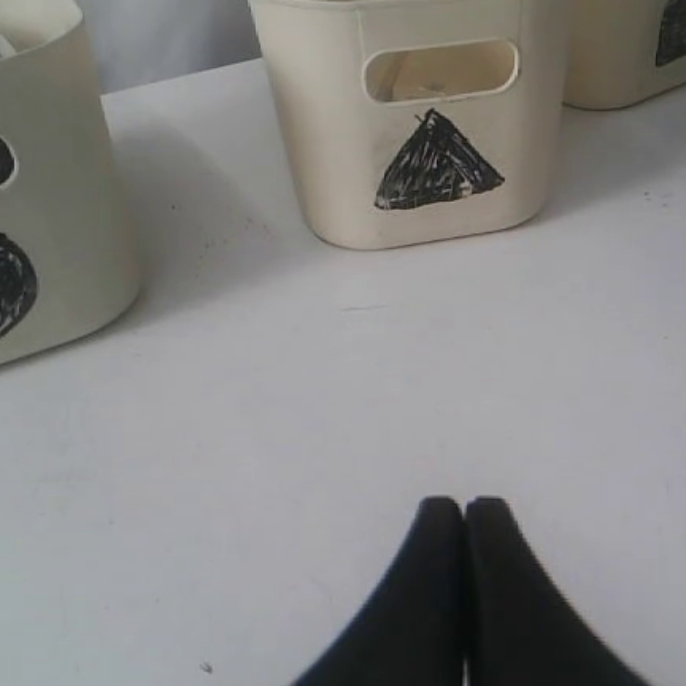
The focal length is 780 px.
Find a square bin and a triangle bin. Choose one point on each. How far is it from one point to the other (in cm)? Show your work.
Square bin: at (639, 48), depth ≈ 58.9 cm
Triangle bin: at (415, 121), depth ≈ 41.1 cm
Gap across the image ≈ 19.1 cm
Depth gap = 58.9 - 41.1 = 17.8 cm
Total distance = √(gap across the image² + depth gap²) = √(19.1² + 17.8²) = 26.1 cm
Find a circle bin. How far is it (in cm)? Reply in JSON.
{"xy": [8, 237], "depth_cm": 34.8}
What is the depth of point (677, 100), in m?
0.651
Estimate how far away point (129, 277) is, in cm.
41.1
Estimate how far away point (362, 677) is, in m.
0.072
